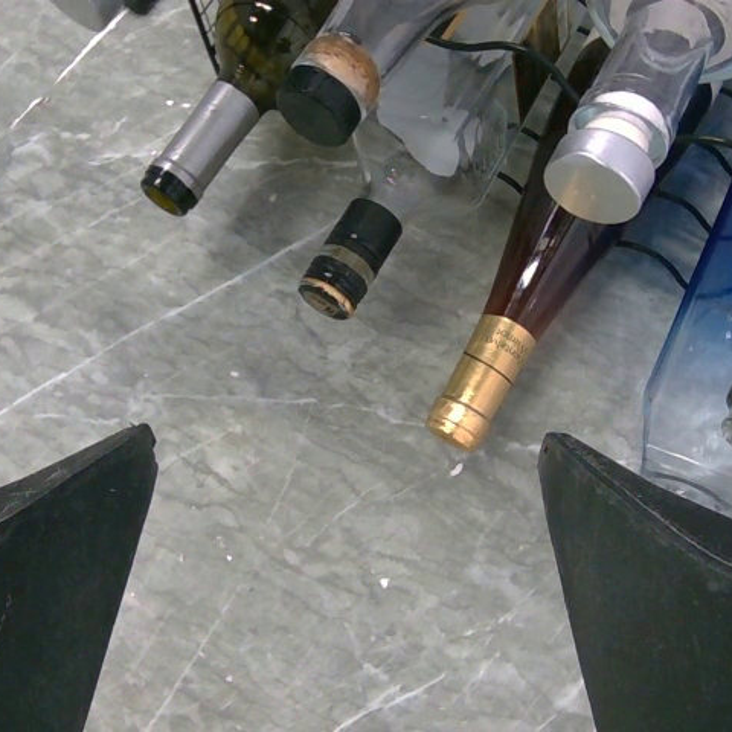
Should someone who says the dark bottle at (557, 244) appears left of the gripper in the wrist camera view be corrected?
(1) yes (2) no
(1)
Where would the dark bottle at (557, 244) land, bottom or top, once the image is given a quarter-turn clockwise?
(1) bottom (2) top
(1)
